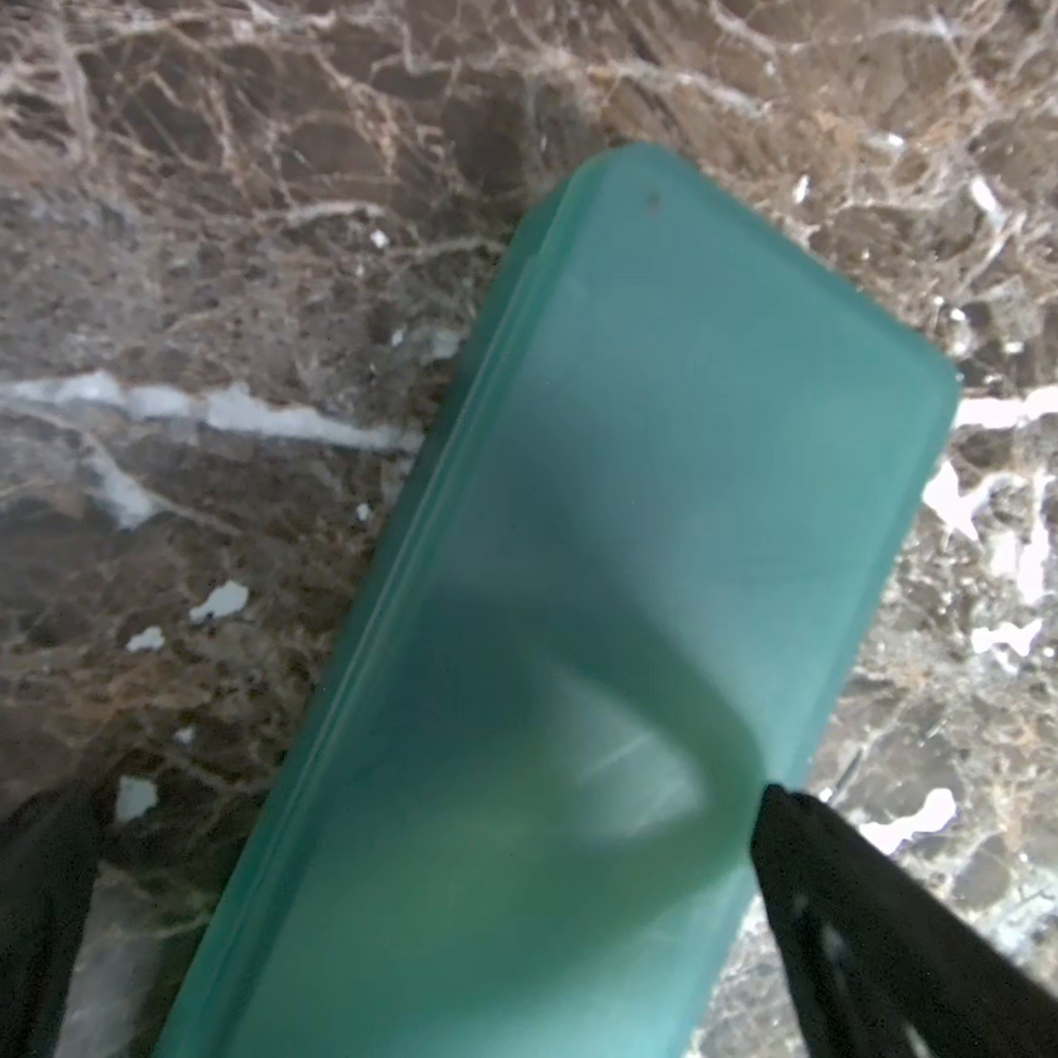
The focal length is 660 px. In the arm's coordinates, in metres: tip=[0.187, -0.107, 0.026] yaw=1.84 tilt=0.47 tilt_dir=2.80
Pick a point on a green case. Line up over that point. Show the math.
Green case: pixel (489, 891)
Spot straight below the gripper: (440, 826)
Error right in the image ≈ 0.003 m
Error up in the image ≈ -0.003 m
Image right, in the arm's axes = (cos(yaw), sin(yaw)) = (cos(1.84), sin(1.84)) = (-0.266, 0.964)
Image up, in the arm's axes = (-sin(yaw), cos(yaw)) = (-0.964, -0.266)
Move = error right * image right + error up * image up = 0.003 * (-0.266, 0.964) + (-0.003) * (-0.964, -0.266) = (0.002, 0.004) m
New position = tip + move = (0.187, -0.107) + (0.002, 0.004) = (0.189, -0.103) m
Length of the move = sqrt(0.002^2 + 0.004^2) = 0.004 m
Lined up before moving (within 0.02 m)? 0.004 < 0.02, so yes
